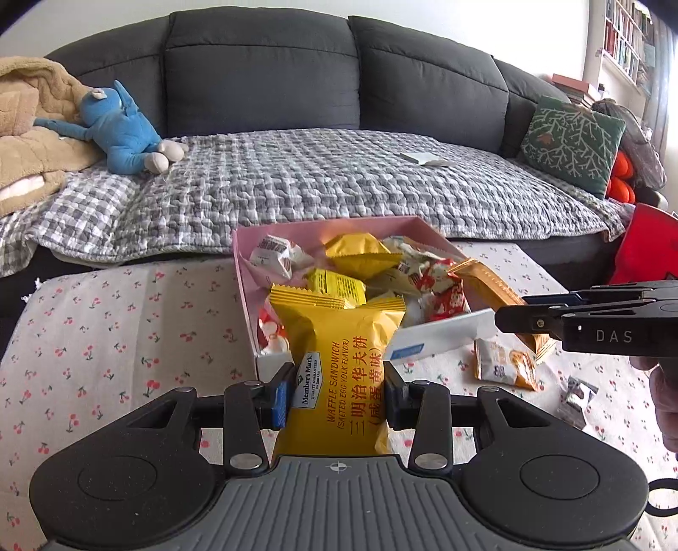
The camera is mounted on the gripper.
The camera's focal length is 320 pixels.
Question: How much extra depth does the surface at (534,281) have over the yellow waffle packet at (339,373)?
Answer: 304 mm

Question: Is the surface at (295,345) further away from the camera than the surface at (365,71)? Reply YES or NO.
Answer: NO

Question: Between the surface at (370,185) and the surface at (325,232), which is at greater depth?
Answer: the surface at (370,185)

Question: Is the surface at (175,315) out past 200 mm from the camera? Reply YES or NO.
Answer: YES

